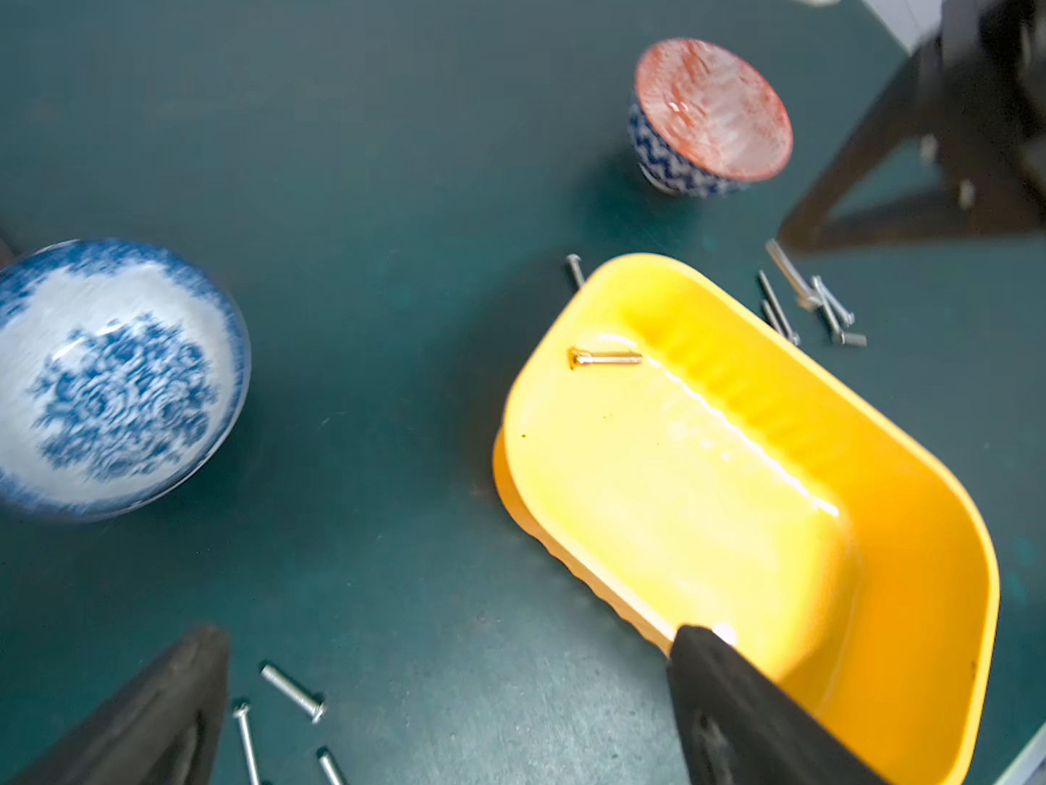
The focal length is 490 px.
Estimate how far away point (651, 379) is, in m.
0.314
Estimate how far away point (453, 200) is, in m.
0.334
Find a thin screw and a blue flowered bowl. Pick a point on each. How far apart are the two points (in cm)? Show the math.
Thin screw: at (295, 693), depth ≈ 22.0 cm
Blue flowered bowl: at (706, 119), depth ≈ 36.8 cm
Offset across the image ≈ 41.2 cm
Depth offset = 36.8 - 22.0 = 14.8 cm
Total distance = √(offset across the image² + depth offset²) = √(41.2² + 14.8²) = 43.8 cm
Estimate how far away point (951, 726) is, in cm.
21.5
